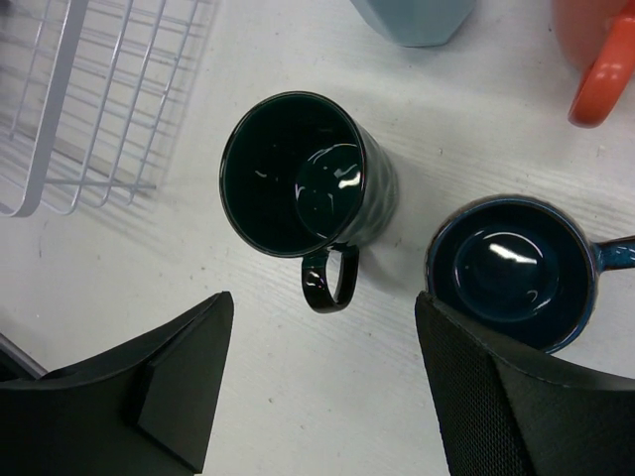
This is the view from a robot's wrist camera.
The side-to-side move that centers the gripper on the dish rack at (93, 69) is 23.6cm to the left.
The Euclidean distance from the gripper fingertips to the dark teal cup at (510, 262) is 14.2cm.
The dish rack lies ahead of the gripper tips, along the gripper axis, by 30.6cm.
